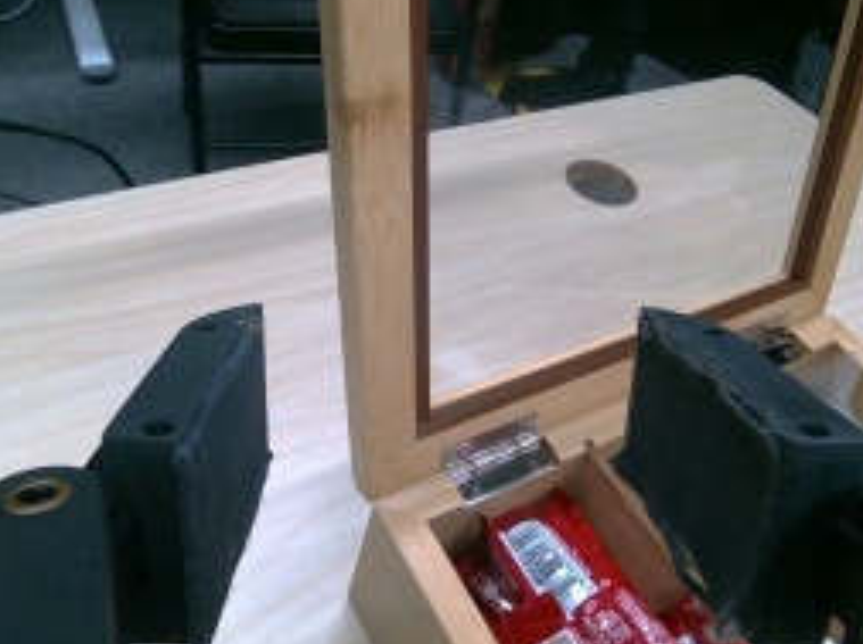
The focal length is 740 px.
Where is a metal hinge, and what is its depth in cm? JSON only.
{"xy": [496, 458], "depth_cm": 24.7}
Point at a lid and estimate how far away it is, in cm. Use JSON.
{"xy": [540, 219], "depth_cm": 23.0}
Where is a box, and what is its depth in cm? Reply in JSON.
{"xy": [738, 178], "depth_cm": 27.4}
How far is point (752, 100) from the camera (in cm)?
25.9
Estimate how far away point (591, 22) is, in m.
0.21
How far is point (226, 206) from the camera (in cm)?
42.5
